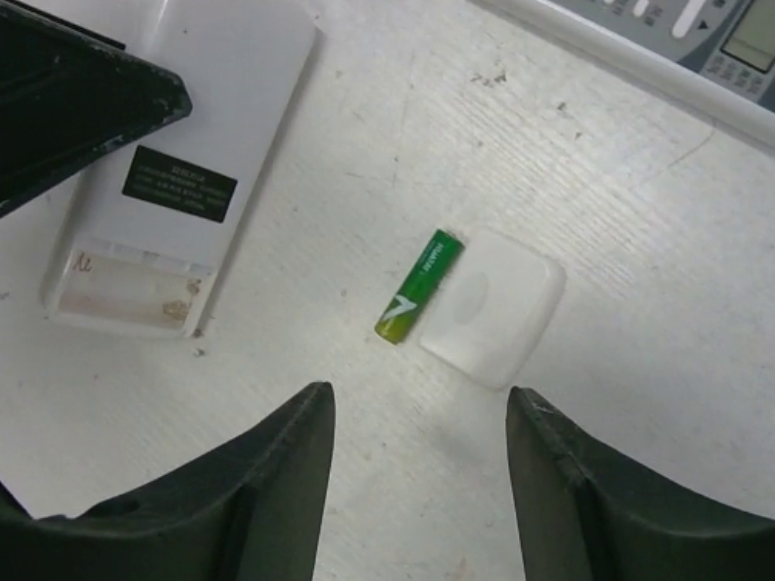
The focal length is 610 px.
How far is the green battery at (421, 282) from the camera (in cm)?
21.3
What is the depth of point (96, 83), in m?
0.173
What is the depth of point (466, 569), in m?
0.220
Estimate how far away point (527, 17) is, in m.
0.198
